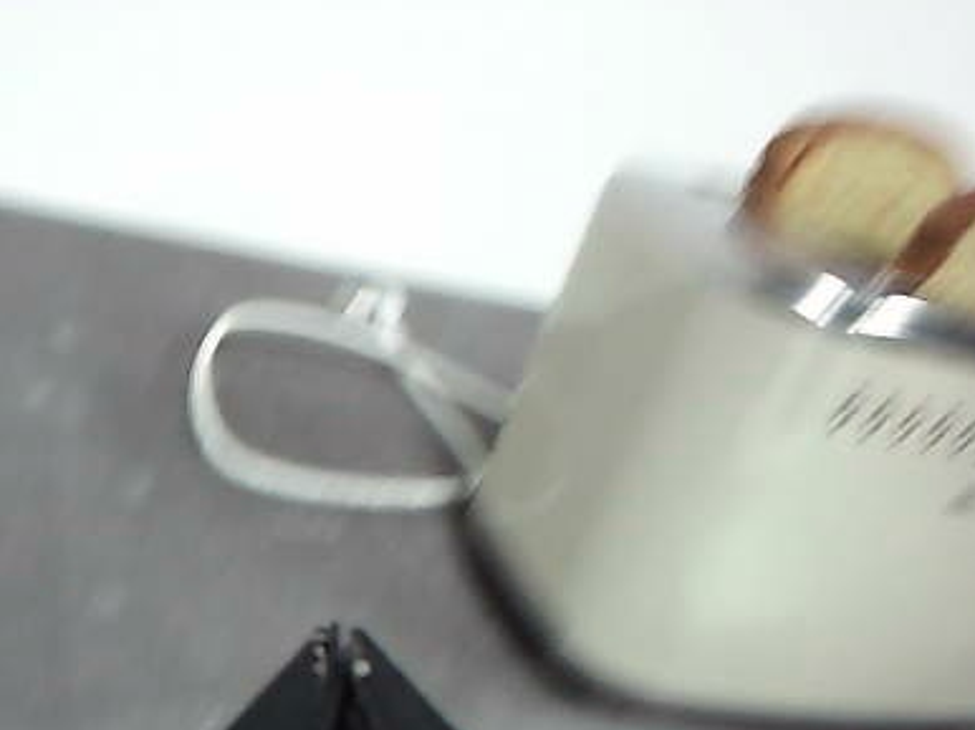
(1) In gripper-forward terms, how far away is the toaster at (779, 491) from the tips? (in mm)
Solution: 250 mm
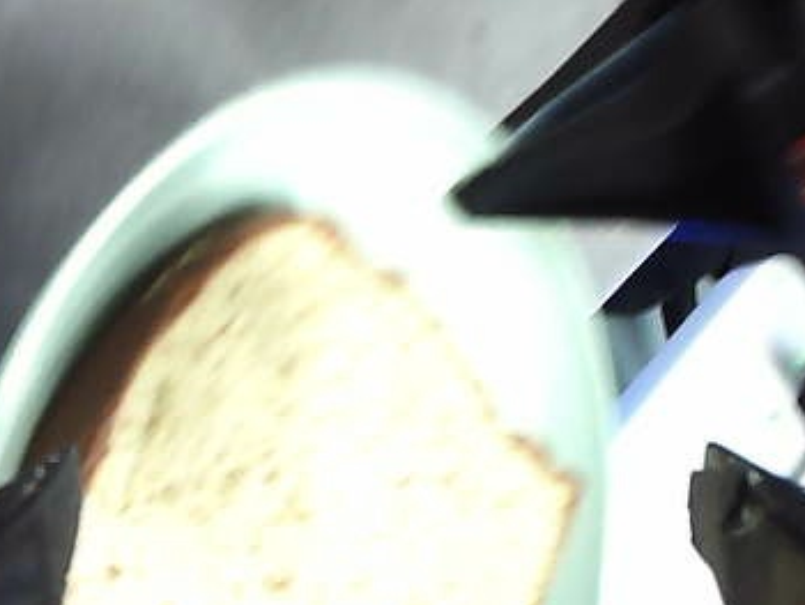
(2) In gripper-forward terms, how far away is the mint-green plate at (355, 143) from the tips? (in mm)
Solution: 98 mm
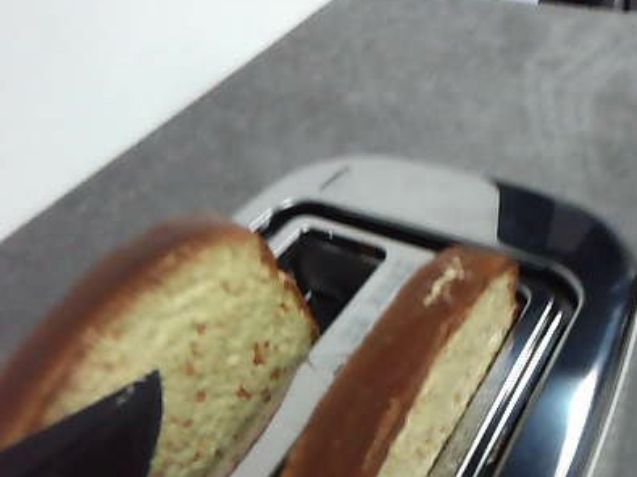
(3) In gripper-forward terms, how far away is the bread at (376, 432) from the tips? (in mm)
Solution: 15 mm
